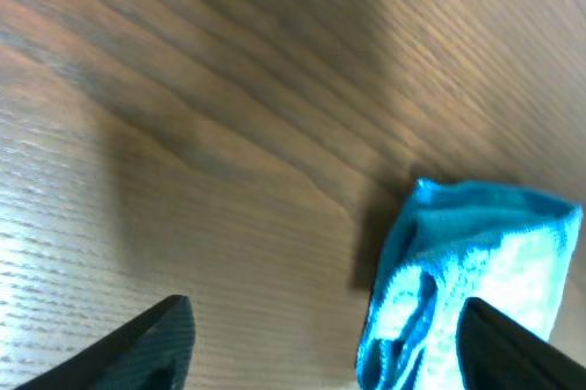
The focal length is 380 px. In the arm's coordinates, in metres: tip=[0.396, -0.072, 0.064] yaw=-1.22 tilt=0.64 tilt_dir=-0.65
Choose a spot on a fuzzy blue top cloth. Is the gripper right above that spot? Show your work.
Fuzzy blue top cloth: at (483, 238)
Going straight down, the gripper lands at: (224, 242)
Offset right in the picture ≈ 0.104 m
Offset up in the picture ≈ -0.001 m
Picture right, in the arm's axes = (cos(yaw), sin(yaw)) = (cos(-1.22), sin(-1.22)) = (0.344, -0.939)
Picture up, in the arm's axes = (-sin(yaw), cos(yaw)) = (0.939, 0.344)
Move = offset right * picture right + offset up * picture up = 0.104 * (0.344, -0.939) + (-0.001) * (0.939, 0.344) = (0.035, -0.098) m
New position = tip + move = (0.396, -0.072) + (0.035, -0.098) = (0.431, -0.170) m
Distance to move = sqrt(0.035^2 + (-0.098)^2) = 0.104 m
Lined up (within 0.02 m)? 0.104 >= 0.02, so no
